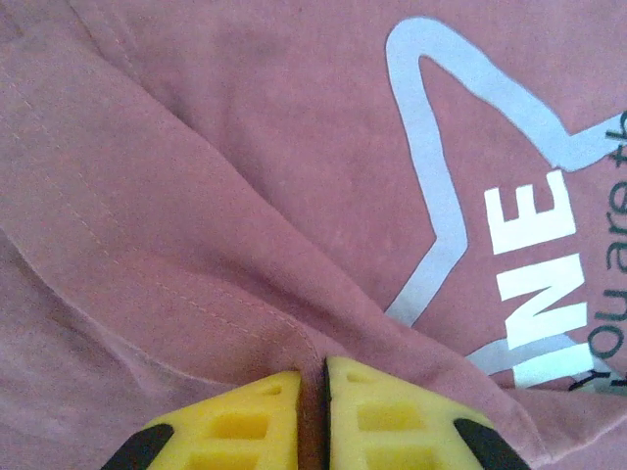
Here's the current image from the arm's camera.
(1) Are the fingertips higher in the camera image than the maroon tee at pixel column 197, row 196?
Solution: No
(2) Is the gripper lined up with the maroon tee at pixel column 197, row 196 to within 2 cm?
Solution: No
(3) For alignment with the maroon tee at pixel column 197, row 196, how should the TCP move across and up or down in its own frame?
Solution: Left by 3.4 cm and up by 3.4 cm
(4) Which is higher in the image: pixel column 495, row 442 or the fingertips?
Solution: The fingertips
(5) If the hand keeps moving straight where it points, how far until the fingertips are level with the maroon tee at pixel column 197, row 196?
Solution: ~3.4 cm
